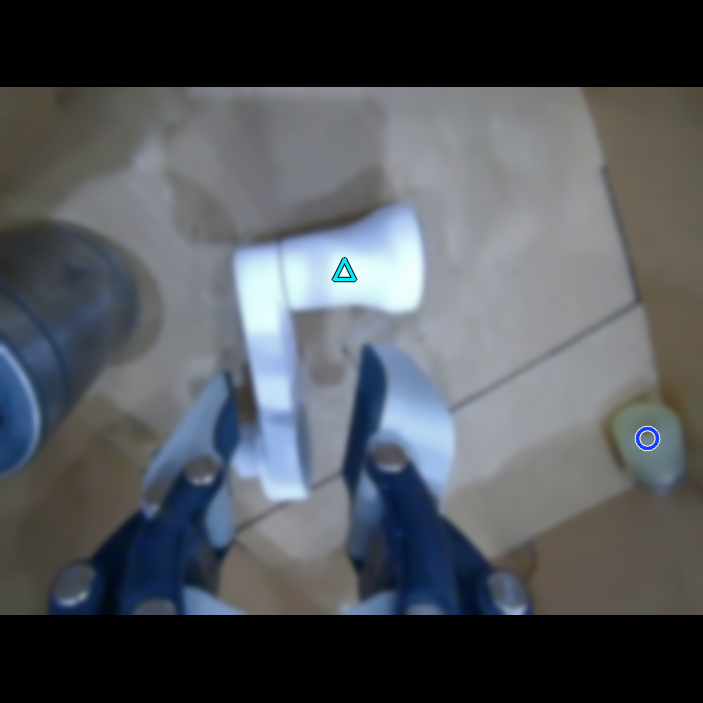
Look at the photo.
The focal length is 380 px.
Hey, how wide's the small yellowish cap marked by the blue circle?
Around 2.8 cm across.
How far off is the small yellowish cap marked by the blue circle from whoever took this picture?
About 16.0 cm from the camera.
